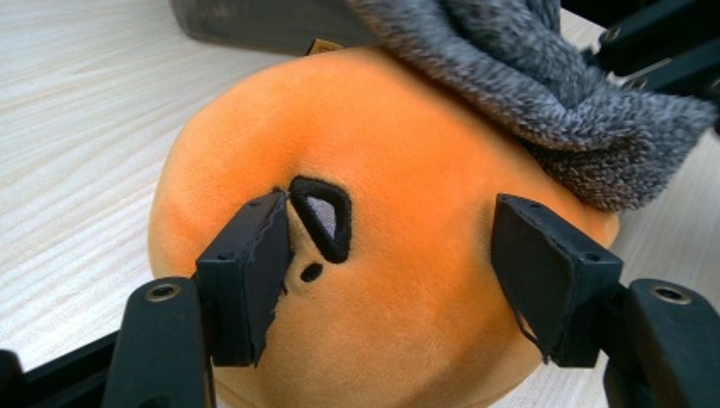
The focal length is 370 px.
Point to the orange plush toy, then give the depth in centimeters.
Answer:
[399, 211], 9.8 centimeters

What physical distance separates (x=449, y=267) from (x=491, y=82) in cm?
5.9

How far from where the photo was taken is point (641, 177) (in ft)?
0.383

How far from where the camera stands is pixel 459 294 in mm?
96

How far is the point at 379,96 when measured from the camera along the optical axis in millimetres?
103

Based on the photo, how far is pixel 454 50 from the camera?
0.374 feet

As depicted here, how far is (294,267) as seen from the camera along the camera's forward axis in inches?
3.82

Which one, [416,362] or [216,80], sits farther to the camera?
[216,80]

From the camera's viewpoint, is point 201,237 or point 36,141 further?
point 36,141

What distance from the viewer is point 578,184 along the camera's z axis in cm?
11.5

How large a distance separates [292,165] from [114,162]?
0.129 metres

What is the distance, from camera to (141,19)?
0.259 meters

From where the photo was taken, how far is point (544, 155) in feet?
0.380

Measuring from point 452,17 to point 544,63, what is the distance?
0.032m

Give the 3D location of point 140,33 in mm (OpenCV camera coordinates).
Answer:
(-149, -116, 248)

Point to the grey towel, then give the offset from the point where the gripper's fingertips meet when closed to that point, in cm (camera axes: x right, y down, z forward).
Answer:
(545, 94), offset (4.8, -4.1, 0.0)

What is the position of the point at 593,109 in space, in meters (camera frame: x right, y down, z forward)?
(0.072, -0.029, 0.113)

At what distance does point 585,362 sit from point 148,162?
193 millimetres

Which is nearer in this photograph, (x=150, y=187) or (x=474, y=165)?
(x=474, y=165)
